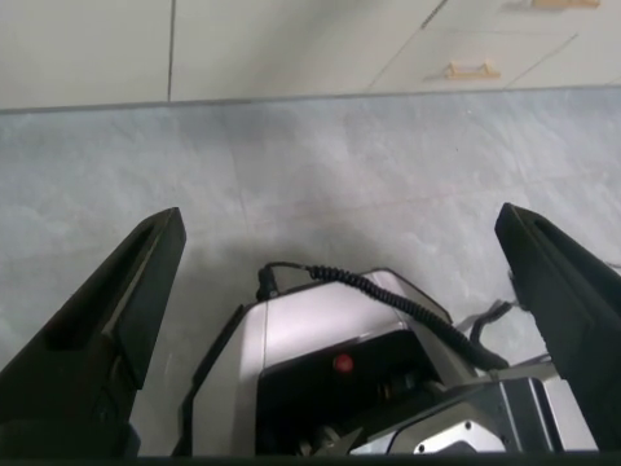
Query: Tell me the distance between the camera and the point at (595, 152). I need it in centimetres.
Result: About 125.9 cm.
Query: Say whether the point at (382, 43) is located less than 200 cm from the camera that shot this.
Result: Yep.
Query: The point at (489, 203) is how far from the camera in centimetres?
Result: About 106.3 cm.
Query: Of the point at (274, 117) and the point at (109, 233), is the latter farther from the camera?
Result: Nope.
